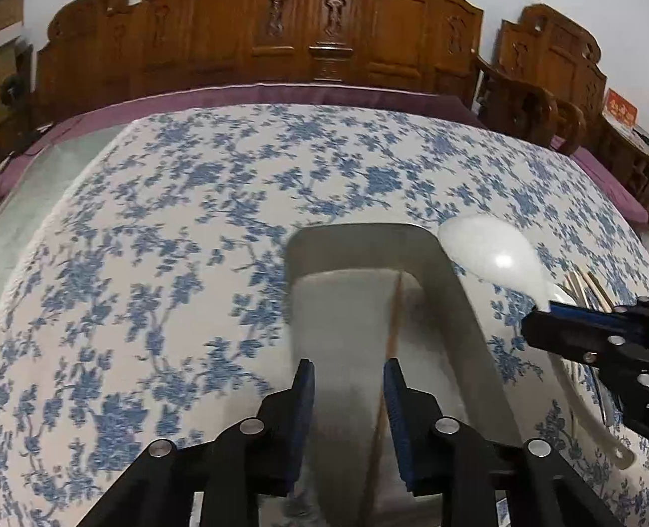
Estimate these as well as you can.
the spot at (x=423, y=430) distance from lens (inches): 3.0
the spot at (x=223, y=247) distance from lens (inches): 11.2
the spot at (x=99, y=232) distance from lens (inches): 11.6
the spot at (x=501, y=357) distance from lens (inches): 8.7
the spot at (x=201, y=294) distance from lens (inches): 9.8
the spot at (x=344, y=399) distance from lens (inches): 7.7
